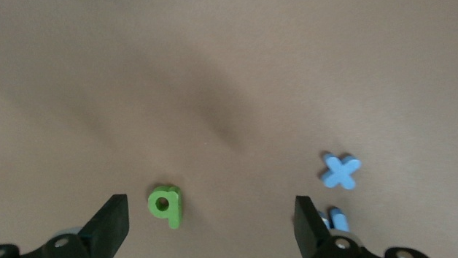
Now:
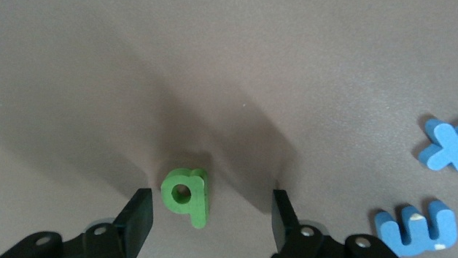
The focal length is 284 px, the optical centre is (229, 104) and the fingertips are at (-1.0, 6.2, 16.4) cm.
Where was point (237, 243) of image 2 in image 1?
[202, 241]
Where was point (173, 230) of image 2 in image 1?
[155, 231]
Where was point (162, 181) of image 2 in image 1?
[149, 195]
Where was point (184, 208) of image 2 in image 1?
[164, 214]
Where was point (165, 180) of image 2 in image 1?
[151, 194]
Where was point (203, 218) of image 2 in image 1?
[177, 221]
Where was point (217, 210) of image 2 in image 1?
[187, 216]
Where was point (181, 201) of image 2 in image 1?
[162, 209]
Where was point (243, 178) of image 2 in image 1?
[206, 193]
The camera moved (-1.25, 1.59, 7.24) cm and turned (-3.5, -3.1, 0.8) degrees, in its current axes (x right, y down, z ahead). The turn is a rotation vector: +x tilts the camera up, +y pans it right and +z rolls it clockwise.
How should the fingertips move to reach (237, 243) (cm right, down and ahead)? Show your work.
Match in image 1: (202, 241)
Lens distortion: small
Corrected for the turn = (202, 241) rotated by (3.5, 3.1, -0.8) degrees = (220, 220)
Shift in y = 220 - 243 = -23 px
Pixels from centre = 220 - 104 = 116 px
Depth = (focal length * move down - pixels from centre * move ahead) / shift = (284 * 1.59 - 116 * 7.24) / (-23) = (451.56 - 839.84) / (-23) = -388.28 / (-23) = 16.9 cm
Right of the camera = (x - centre x) * depth / focal length = (237 - 229) * 16.9 / 284 = 0.5 cm
Down from the camera = (y - centre y) * depth / focal length = (243 - 104) * 16.9 / 284 = 8.3 cm
From the fingertips = (right, down, depth) - fingertips = (0.5, 8.3, 16.9) - (-1.0, 6.2, 16.4) = (1.5, 2.1, 0.5) cm
Between the fingers? no
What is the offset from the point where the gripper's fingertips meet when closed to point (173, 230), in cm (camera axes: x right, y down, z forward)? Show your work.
Match in image 1: (155, 231)
Lens distortion: small
Corrected for the turn = (155, 231) rotated by (3.5, 3.1, -0.8) degrees = (174, 210)
Shift in y = 210 - 230 = -20 px
Pixels from centre = 210 - 104 = 106 px
Depth = (focal length * move down - pixels from centre * move ahead) / shift = (284 * 1.59 - 106 * 7.24) / (-20) = (451.56 - 767.44) / (-20) = -315.88 / (-20) = 15.8 cm
Right of the camera = (x - centre x) * depth / focal length = (173 - 229) * 15.8 / 284 = -3.1 cm
Down from the camera = (y - centre y) * depth / focal length = (230 - 104) * 15.8 / 284 = 7.0 cm
From the fingertips = (right, down, depth) - fingertips = (-3.1, 7.0, 15.8) - (-1.0, 6.2, 16.4) = (-2.1, 0.8, -0.6) cm
Between the fingers? maybe
